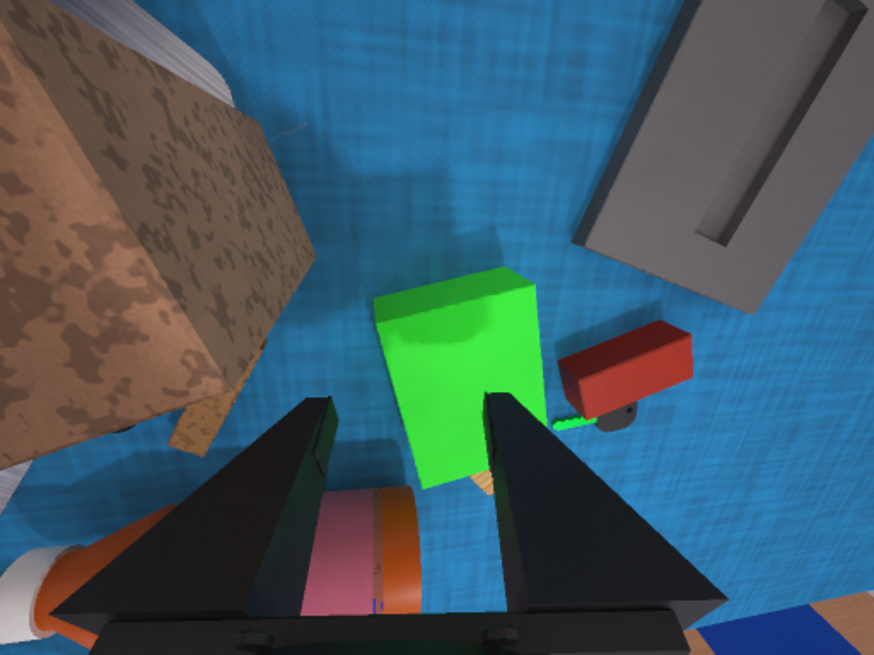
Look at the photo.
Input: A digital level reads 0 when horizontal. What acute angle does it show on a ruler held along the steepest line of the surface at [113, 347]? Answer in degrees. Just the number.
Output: 0
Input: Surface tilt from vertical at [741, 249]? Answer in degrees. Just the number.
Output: 90
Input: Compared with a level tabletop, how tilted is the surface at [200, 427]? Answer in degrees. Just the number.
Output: 0
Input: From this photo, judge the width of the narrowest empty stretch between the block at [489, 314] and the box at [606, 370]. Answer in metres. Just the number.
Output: 0.02
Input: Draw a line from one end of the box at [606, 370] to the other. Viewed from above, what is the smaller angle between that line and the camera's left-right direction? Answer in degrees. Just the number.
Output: 19
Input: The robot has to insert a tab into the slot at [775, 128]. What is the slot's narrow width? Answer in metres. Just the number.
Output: 0.02
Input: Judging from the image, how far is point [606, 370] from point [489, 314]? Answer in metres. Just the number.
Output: 0.07
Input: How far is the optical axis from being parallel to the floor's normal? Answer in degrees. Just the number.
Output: 24
